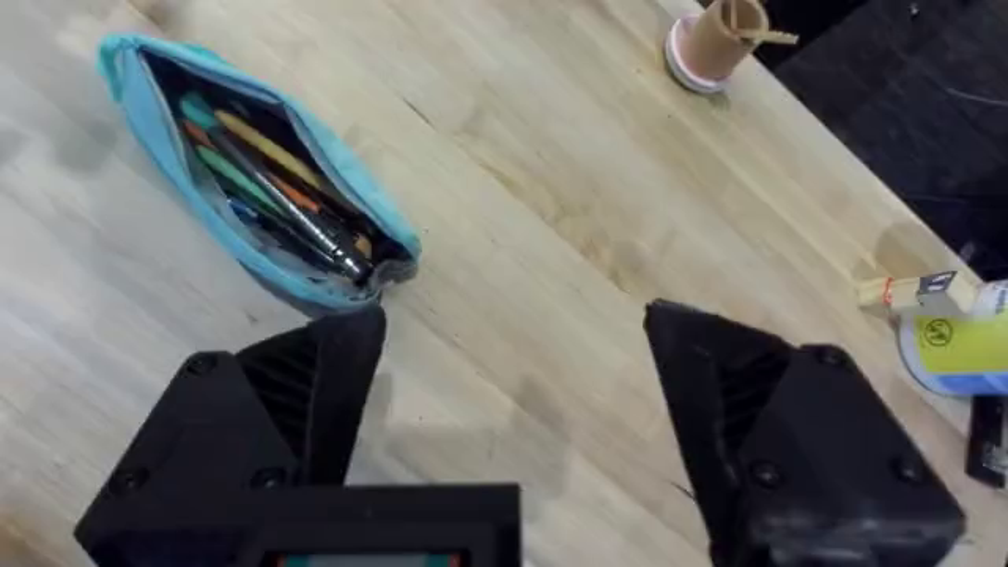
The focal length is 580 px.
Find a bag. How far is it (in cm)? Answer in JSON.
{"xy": [150, 79], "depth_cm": 33.5}
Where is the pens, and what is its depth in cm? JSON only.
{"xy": [281, 188], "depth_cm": 39.8}
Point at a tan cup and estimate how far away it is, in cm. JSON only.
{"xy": [717, 37], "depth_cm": 52.1}
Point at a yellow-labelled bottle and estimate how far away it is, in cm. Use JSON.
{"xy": [953, 337], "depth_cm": 54.6}
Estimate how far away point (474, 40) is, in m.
0.516
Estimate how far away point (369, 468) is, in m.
0.418
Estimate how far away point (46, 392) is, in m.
0.367
